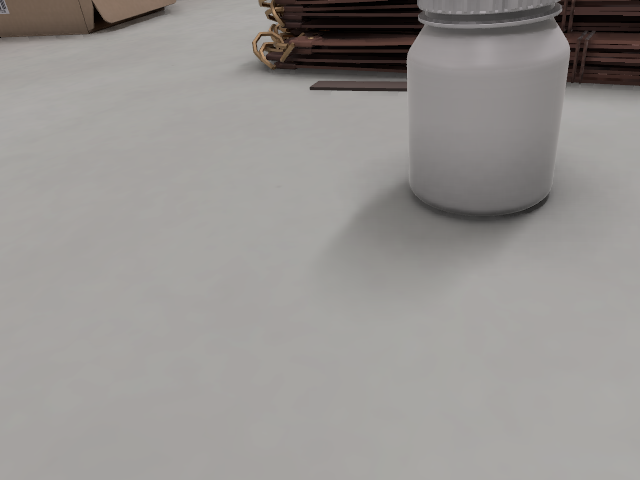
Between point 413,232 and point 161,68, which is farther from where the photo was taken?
point 161,68

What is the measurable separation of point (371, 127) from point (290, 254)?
154mm

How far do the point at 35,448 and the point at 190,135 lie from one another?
0.853 feet

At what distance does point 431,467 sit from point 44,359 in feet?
0.455

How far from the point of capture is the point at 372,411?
0.519 feet

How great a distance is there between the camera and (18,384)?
183mm

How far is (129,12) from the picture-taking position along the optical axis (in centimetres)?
85.0

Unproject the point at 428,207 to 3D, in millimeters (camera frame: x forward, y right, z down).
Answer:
(258, 52, -16)

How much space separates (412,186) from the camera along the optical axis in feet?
0.866

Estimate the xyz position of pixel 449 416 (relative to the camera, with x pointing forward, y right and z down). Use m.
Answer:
(0.154, 0.037, 0.050)

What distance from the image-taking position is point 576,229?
22.9cm

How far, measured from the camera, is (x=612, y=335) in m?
0.174

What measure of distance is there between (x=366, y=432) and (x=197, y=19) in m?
0.817

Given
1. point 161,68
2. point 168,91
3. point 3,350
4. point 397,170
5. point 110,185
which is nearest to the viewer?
point 3,350

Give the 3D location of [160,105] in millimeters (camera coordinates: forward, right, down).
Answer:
(453, -134, -113)

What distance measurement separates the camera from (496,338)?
179 mm

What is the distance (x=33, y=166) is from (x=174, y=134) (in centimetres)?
9.5

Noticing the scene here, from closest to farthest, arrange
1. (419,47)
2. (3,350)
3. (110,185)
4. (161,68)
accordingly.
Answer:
1. (3,350)
2. (419,47)
3. (110,185)
4. (161,68)

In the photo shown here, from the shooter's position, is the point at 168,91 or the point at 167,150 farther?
the point at 168,91

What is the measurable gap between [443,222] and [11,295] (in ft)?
0.626

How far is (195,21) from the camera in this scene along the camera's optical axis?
82.2 centimetres

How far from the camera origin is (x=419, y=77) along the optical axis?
228 millimetres

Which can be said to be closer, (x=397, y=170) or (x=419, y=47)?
(x=419, y=47)
